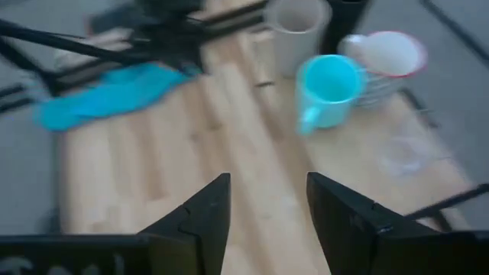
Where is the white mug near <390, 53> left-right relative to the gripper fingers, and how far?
19.2 cm right
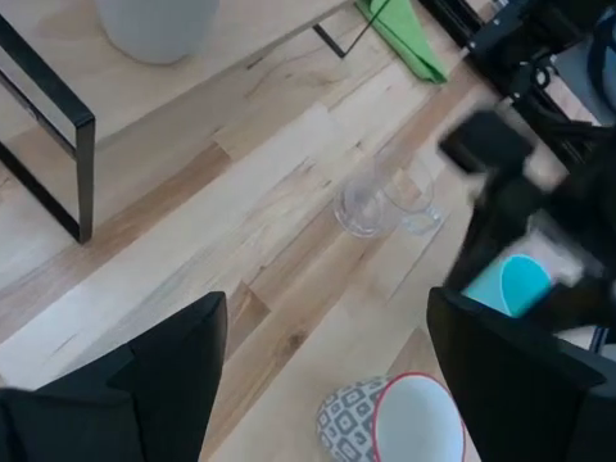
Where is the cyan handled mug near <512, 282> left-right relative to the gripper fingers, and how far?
23.9 cm right
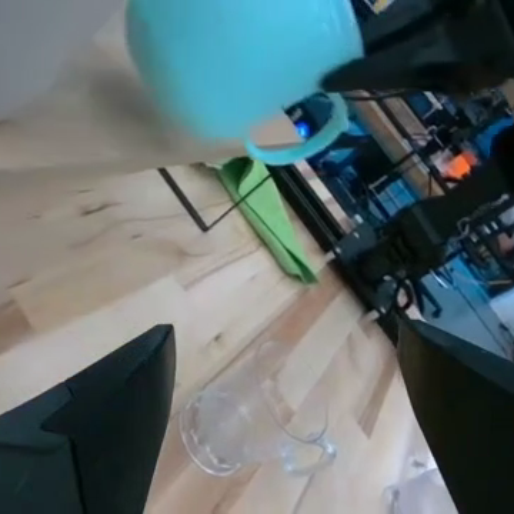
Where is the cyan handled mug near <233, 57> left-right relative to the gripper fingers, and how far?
1.5 cm left
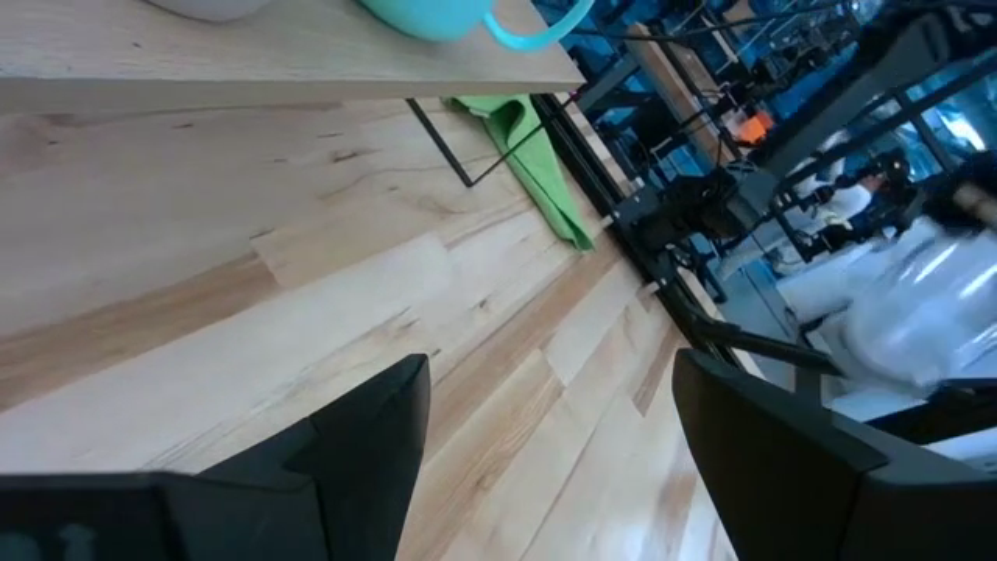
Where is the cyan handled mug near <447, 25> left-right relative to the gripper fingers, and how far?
3.6 cm left
